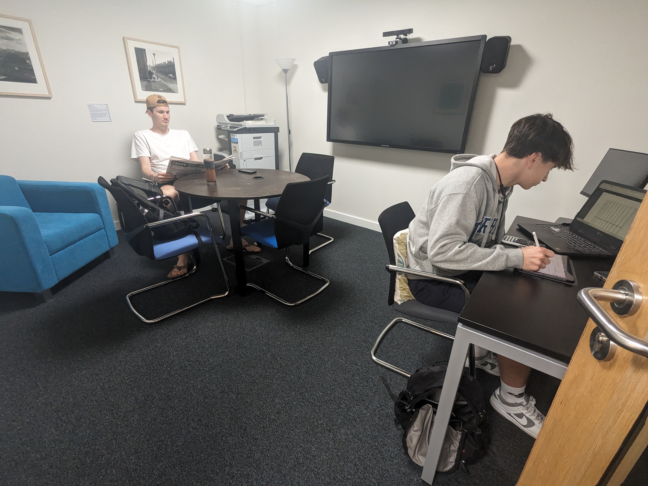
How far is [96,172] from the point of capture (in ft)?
9.93

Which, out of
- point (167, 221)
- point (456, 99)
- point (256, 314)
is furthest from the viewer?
point (456, 99)

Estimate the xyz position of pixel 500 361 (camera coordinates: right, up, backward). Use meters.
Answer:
(0.79, -0.53, -1.35)

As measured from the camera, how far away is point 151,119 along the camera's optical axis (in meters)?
3.03

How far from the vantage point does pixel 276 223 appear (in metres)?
1.94

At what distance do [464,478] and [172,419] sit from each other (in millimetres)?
1247

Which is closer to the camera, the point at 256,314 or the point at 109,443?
the point at 109,443

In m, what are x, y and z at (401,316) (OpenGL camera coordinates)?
(0.53, -0.50, -2.05)

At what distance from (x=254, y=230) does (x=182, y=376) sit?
3.36ft

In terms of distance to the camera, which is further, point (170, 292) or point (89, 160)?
point (89, 160)

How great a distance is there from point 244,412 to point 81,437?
26.3 inches

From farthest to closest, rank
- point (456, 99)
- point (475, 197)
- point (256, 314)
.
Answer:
point (456, 99) > point (256, 314) > point (475, 197)

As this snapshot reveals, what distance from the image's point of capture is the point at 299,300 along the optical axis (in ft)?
7.22

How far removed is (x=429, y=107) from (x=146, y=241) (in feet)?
8.22

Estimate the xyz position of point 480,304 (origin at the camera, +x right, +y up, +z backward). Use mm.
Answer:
(478, -187, -919)

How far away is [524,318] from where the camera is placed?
862 mm

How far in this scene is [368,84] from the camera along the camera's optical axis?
2988 mm

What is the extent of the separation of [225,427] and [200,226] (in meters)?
1.37

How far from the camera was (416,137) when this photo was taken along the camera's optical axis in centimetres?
285

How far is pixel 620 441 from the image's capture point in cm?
45

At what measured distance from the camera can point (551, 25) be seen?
2.13 m

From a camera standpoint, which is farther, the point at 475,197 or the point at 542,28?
the point at 542,28

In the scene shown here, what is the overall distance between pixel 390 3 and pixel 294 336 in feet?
9.80
